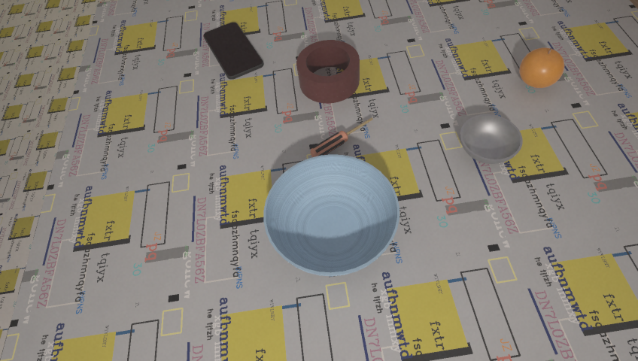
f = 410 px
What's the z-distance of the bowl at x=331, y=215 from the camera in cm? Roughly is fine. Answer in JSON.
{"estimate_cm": 59}
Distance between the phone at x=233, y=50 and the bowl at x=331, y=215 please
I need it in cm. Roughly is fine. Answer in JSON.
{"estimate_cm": 41}
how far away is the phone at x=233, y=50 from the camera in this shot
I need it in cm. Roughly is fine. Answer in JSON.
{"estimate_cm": 80}
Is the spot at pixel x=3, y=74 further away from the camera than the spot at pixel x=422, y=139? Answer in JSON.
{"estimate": true}
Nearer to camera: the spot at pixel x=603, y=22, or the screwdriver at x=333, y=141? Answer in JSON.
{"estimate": "screwdriver at x=333, y=141"}
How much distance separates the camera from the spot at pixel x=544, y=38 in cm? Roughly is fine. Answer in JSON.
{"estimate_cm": 76}
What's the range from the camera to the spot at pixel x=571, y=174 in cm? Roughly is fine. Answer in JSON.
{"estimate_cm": 60}
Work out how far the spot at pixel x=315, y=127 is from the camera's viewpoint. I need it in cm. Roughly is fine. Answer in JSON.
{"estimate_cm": 69}
